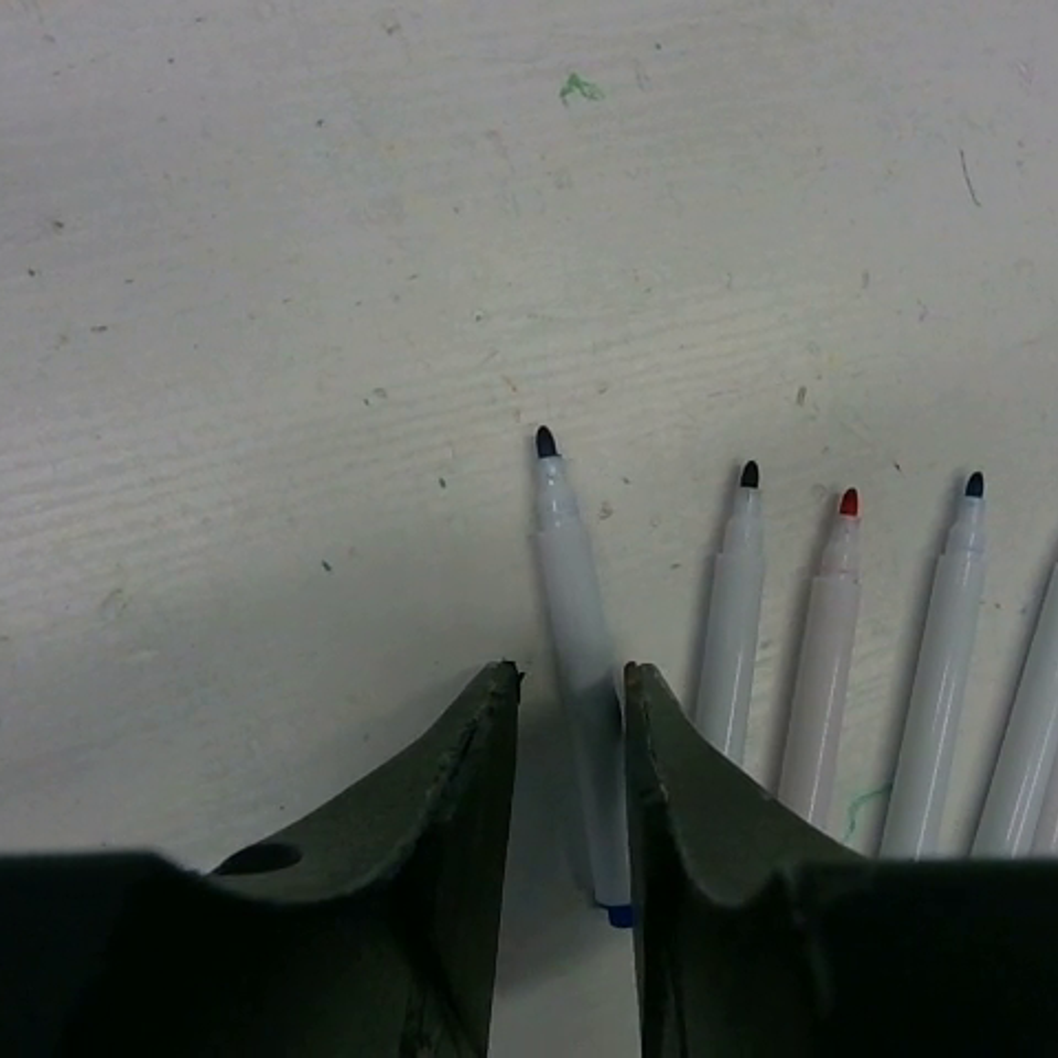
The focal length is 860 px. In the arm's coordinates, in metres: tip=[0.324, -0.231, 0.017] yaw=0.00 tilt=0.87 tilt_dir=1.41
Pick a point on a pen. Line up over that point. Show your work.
Pen: at (948, 640)
Spot straight below the gripper: (579, 673)
Gap right in the picture ≈ 0.072 m
Gap up in the picture ≈ 0.005 m
Picture right, in the arm's axes = (cos(yaw), sin(yaw)) = (cos(0.00), sin(0.00)) = (1.000, 0.000)
Picture up, in the arm's axes = (-sin(yaw), cos(yaw)) = (0.000, 1.000)
Move = gap right · picture right + gap up · picture up = 0.072 · (1.000, 0.000) + 0.005 · (0.000, 1.000) = (0.072, 0.005) m
Goal = tip + move = (0.324, -0.231) + (0.072, 0.005) = (0.396, -0.226) m
Length of the move = √(0.072² + 0.005²) = 0.072 m
Lined up already (within 0.02 m)? 0.072 ≥ 0.02, so no
